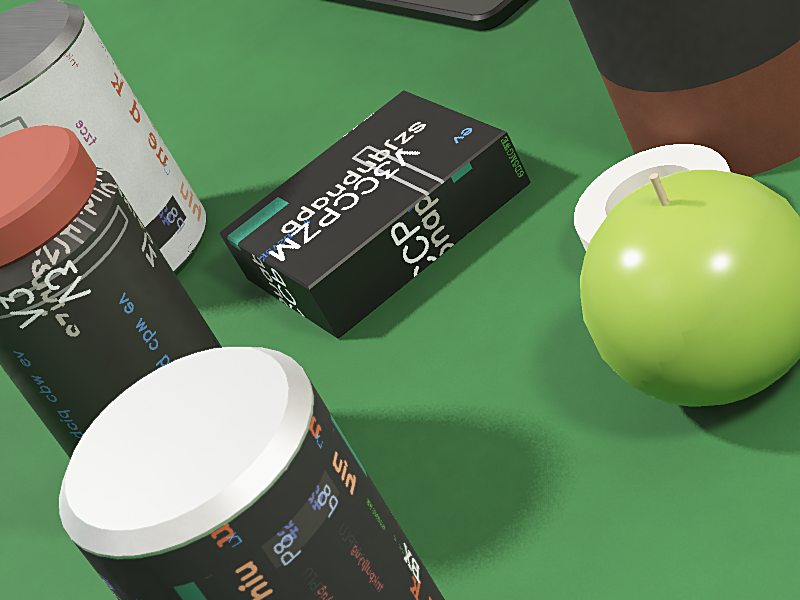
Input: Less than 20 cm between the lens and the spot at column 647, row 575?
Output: no
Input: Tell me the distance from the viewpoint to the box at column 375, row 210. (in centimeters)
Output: 62.8 cm
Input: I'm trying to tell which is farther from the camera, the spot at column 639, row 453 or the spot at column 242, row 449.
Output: the spot at column 639, row 453
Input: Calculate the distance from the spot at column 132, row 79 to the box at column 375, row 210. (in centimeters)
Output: 28.4 cm
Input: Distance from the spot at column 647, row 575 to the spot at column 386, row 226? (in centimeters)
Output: 19.0 cm
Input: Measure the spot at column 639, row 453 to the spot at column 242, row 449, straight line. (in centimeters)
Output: 16.6 cm
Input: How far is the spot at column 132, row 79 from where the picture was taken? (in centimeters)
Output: 87.1 cm
